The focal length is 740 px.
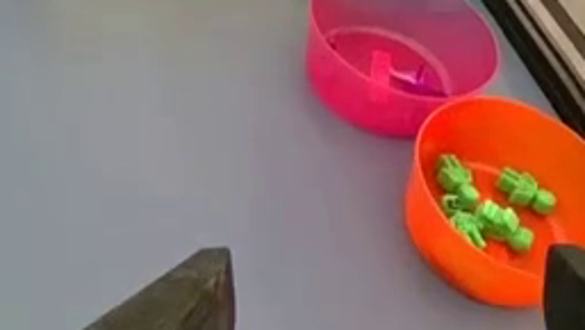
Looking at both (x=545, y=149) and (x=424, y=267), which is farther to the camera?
(x=545, y=149)

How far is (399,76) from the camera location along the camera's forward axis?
1.521ft

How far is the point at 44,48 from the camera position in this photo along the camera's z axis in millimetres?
408

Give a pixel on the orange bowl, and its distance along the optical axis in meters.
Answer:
(577, 203), 0.407 meters

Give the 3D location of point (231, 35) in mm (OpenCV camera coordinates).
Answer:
(-37, -80, 454)

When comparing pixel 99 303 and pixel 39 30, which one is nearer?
pixel 99 303

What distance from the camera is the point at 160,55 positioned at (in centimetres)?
42.7

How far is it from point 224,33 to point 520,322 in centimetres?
24.0

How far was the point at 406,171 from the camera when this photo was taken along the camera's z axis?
1.369 ft

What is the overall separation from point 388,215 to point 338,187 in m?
0.03

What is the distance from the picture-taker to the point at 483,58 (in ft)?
1.47

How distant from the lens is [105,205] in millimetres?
353

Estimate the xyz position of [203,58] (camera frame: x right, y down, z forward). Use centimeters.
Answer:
(-5.2, -6.3, 43.5)

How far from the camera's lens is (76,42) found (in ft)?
1.37

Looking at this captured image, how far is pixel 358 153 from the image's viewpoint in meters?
0.42

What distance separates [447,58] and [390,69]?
0.128 ft

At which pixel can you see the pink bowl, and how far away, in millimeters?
[344,10], 469 millimeters

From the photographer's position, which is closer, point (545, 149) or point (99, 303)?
point (99, 303)

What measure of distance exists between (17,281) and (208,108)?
142 millimetres
